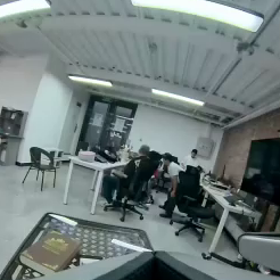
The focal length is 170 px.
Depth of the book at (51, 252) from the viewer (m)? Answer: about 0.510m
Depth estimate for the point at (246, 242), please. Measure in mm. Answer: about 144mm
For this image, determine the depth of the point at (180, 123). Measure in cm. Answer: about 485.1cm
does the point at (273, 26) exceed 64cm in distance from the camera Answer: yes
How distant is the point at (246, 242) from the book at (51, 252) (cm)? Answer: about 64.9cm
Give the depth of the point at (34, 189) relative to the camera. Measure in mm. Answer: about 2630mm
